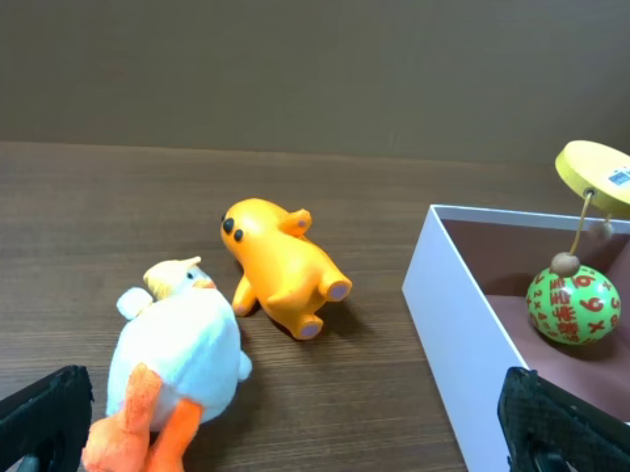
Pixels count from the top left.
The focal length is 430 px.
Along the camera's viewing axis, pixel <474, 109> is 0.643 meters out.
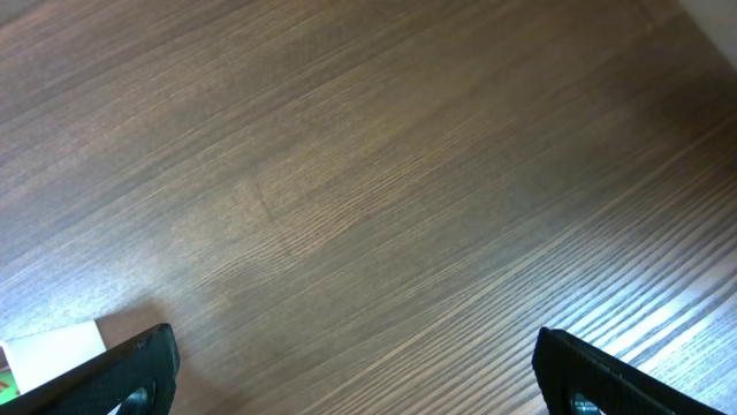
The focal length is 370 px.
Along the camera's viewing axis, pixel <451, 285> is 0.360 meters out.
